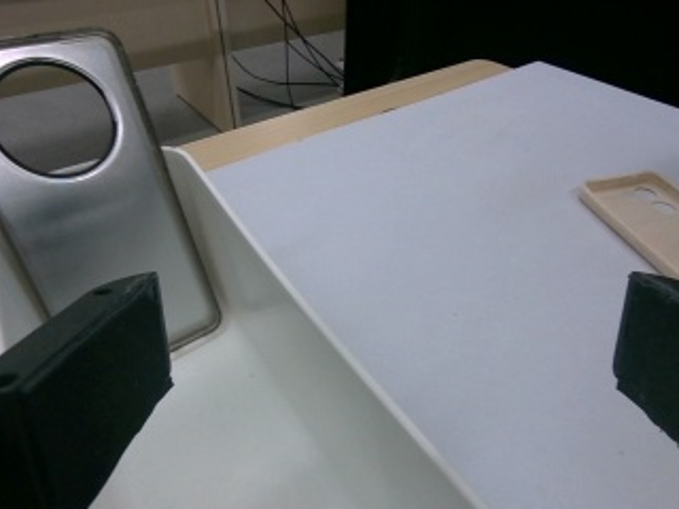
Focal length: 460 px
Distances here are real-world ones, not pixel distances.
point <247, 204> to point <455, 276> straight line	0.174 metres
point <559, 198> z-depth	0.385 metres
depth at point <404, 359>	0.262 metres
farther one between point <332, 361> and point <446, 274>	point <446, 274>
greater camera distance (point <455, 276>, point <597, 121>)	point <597, 121>
